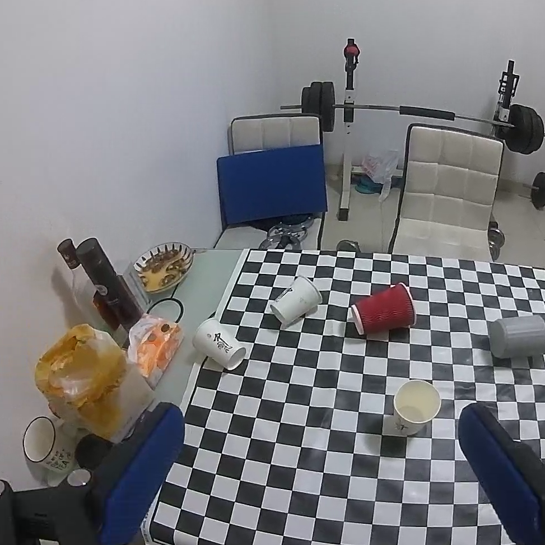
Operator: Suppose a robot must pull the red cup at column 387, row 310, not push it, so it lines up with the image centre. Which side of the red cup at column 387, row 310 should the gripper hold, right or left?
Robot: left
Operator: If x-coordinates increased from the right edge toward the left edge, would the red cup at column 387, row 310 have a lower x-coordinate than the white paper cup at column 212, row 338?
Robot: yes
